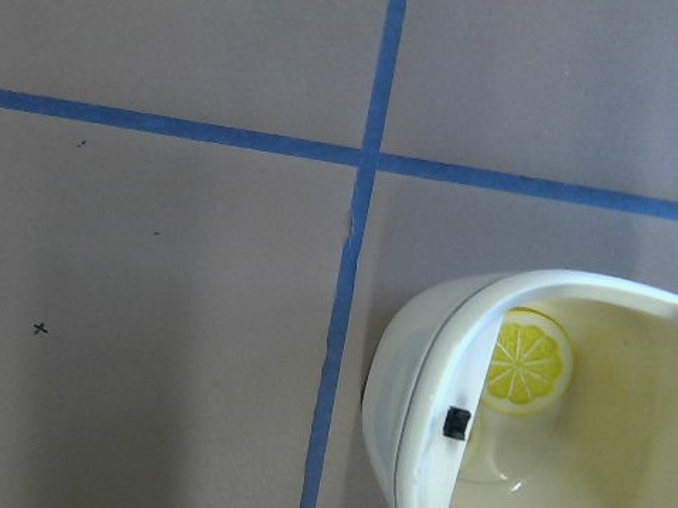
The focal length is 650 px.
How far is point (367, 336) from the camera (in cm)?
37.0
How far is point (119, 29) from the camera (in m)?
0.362
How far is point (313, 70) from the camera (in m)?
0.363
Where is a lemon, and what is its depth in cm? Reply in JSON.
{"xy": [531, 364], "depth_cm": 36.4}
